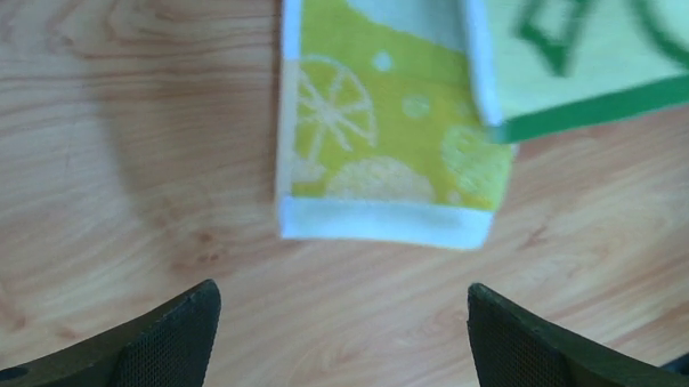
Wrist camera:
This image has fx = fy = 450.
### If we only count the gripper's forward direction, how far is the green towel at (586, 41) from the fingertips?
~3.8 inches

### Which side of the fingers is the green towel at (586, 41) on, and how far over?
3.9 inches right

